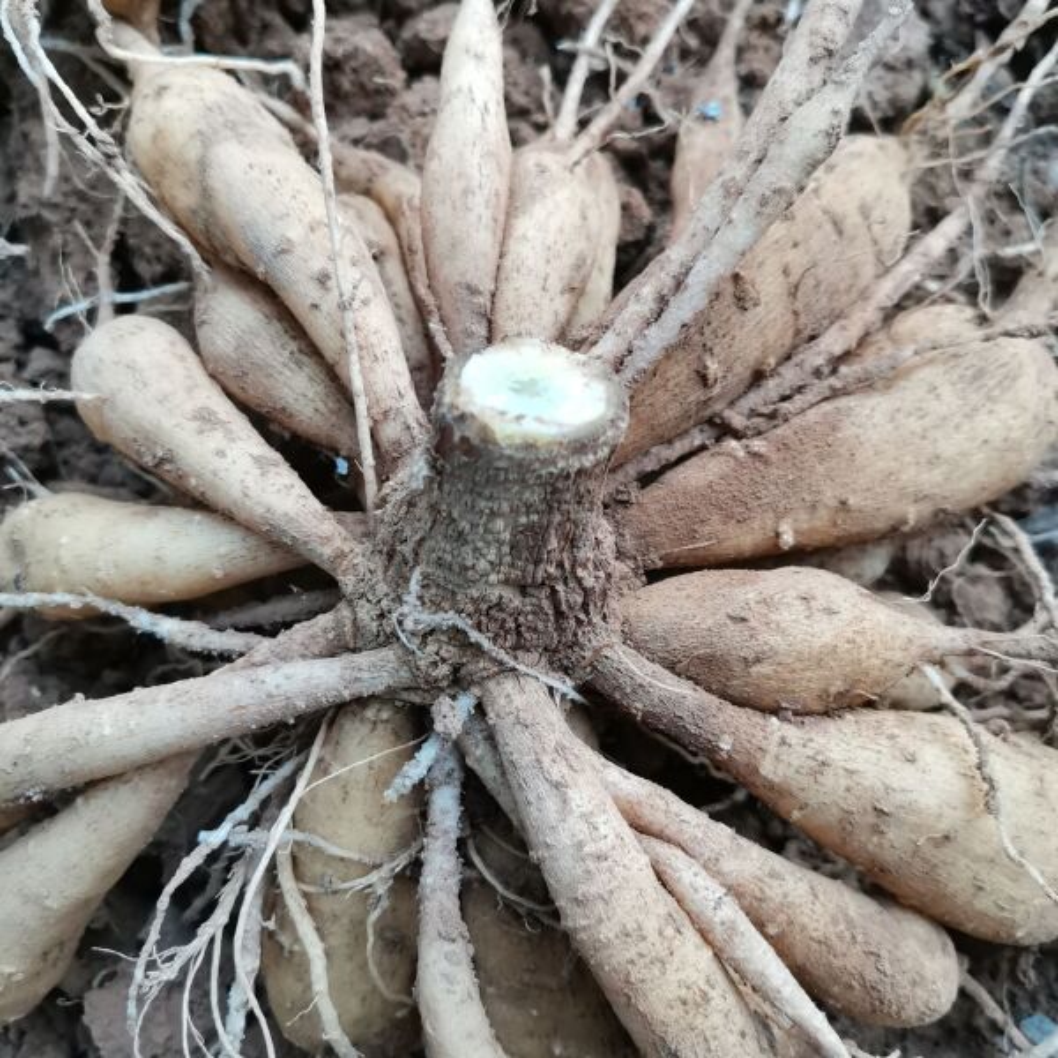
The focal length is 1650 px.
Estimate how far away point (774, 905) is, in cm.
36.0
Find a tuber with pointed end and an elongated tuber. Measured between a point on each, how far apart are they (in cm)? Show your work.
Tuber with pointed end: pixel (785, 903), depth ≈ 36.0 cm
Elongated tuber: pixel (794, 637), depth ≈ 36.9 cm
Offset in the image plane ≈ 5.8 cm
Depth offset = 36.9 - 36.0 = 0.9 cm
Total distance = √(offset in the image plane² + depth offset²) = √(5.8² + 0.9²) = 5.9 cm
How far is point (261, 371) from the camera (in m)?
0.40
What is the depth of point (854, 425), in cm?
39.1
